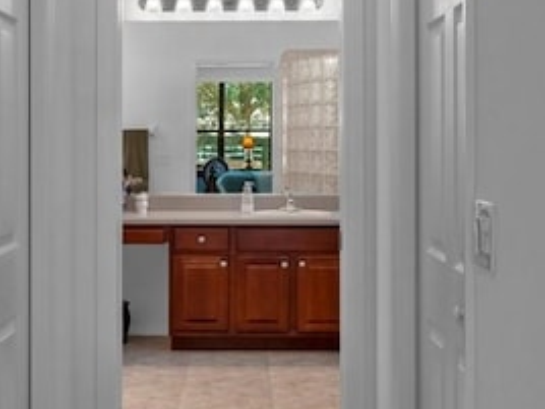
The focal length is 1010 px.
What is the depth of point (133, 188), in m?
6.125
